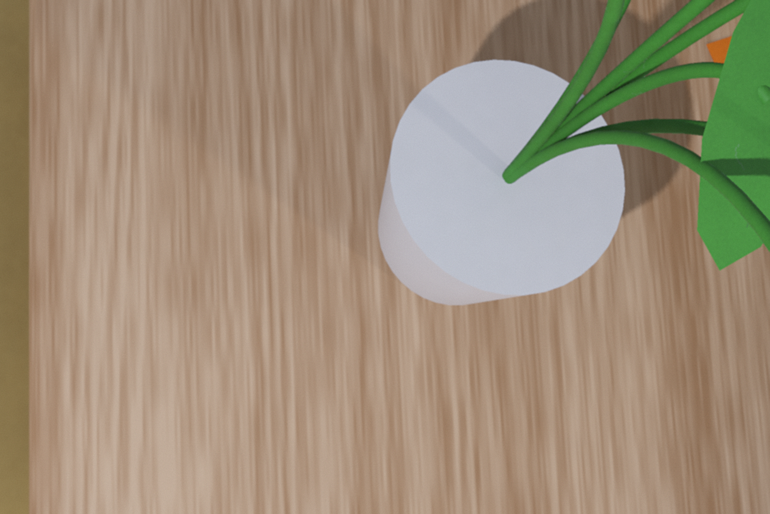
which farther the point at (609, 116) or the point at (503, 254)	point at (609, 116)
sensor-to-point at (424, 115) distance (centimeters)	54.9
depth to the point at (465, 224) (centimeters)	54.3
